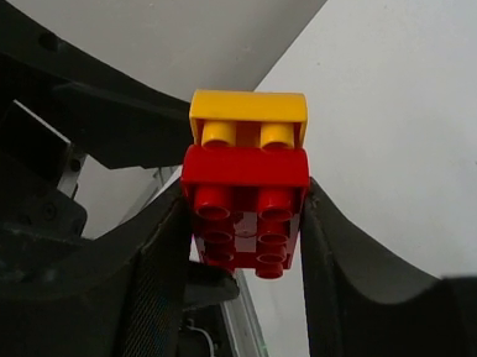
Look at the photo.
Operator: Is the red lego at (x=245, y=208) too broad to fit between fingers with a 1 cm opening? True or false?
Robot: True.
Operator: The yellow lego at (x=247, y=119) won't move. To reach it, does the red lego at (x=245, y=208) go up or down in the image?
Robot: up
